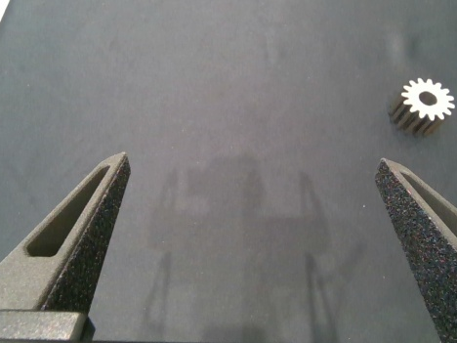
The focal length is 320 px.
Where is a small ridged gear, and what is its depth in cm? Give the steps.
Location: (423, 106)
Edges: (406, 131), (439, 83)
Apparent span = √((439 - 406)² + (131 - 83)²) = 58 px
Actual span ≈ 4.7 cm
Depth = focal length × actual span / apparent span = 320 × 4.7 / 58 = 25.9 cm
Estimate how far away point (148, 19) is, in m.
0.337
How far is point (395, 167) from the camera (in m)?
0.115
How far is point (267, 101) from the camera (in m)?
0.291
